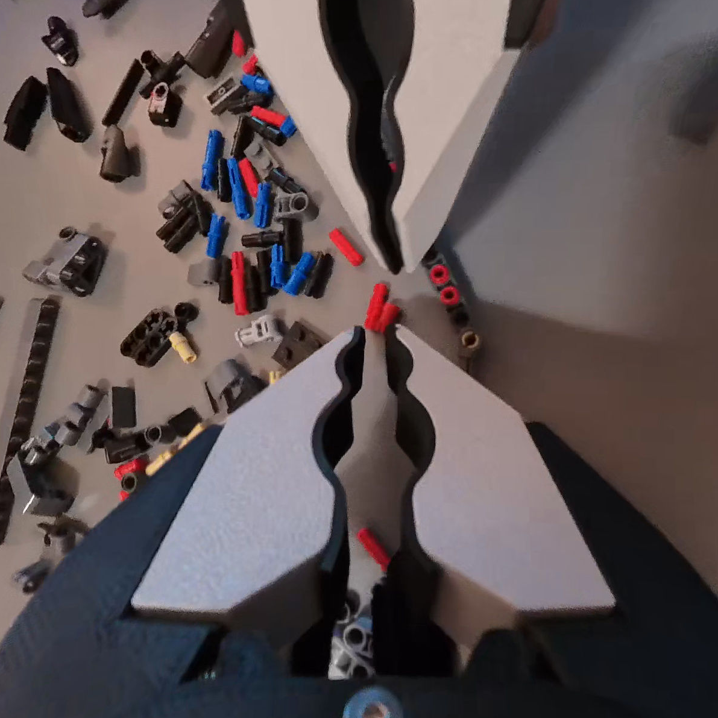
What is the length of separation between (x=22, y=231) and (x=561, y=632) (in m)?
0.26

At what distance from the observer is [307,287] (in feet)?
0.56

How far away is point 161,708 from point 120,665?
0.01 m

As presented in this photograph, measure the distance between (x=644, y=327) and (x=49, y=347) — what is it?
225 millimetres

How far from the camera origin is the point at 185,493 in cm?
8.0

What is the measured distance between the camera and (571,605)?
0.06m

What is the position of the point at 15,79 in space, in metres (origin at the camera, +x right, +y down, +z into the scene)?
(-0.164, -0.132, 0.249)

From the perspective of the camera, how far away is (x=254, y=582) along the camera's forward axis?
0.07 m

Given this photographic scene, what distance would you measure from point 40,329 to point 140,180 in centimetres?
7.4

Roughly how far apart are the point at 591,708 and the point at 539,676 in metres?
0.01

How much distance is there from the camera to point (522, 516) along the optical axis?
0.241 ft

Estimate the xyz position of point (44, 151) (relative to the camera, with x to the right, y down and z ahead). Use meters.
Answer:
(-0.142, -0.093, 0.233)

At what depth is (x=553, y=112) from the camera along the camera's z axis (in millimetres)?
158

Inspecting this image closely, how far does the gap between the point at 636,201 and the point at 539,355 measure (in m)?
0.05

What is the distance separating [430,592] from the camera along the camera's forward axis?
68mm

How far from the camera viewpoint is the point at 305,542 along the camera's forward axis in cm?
7.1

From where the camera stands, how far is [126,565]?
6.8 centimetres

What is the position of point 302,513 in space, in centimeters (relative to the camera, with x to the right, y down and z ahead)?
(-0.9, 2.5, 7.6)
